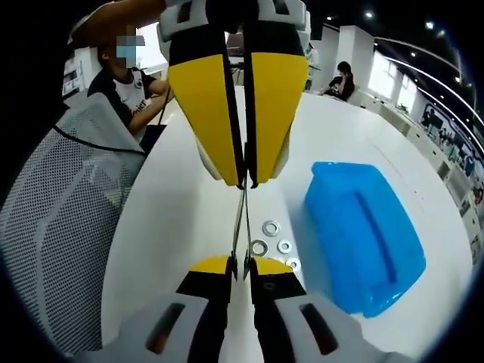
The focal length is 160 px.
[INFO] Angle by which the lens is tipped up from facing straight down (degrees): 45
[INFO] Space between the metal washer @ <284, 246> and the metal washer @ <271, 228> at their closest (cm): 0.9
